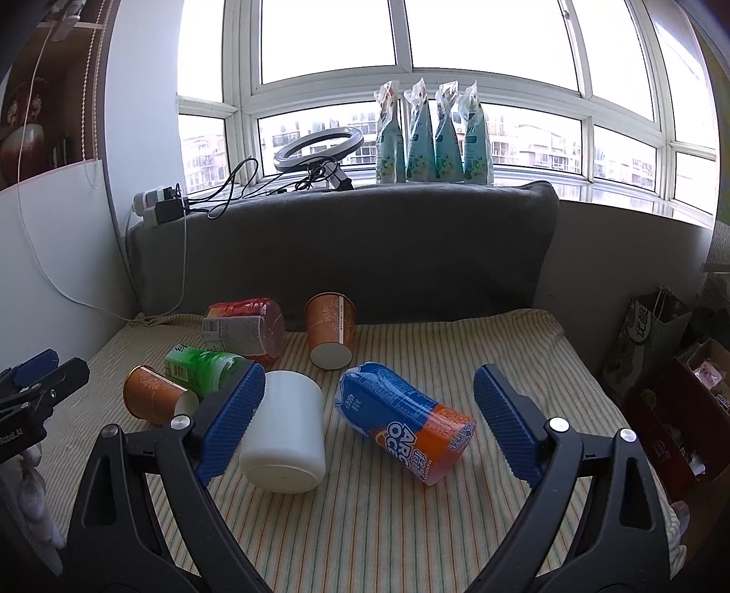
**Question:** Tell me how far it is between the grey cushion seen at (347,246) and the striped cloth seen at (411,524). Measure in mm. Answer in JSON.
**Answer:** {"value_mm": 365}

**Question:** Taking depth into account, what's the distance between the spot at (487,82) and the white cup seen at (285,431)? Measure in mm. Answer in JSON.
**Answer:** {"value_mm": 1320}

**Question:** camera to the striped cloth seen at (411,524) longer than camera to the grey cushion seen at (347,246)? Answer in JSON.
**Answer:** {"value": false}

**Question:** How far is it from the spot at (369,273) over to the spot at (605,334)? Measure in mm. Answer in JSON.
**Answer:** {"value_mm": 566}

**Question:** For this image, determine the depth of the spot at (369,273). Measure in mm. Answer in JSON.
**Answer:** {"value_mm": 433}

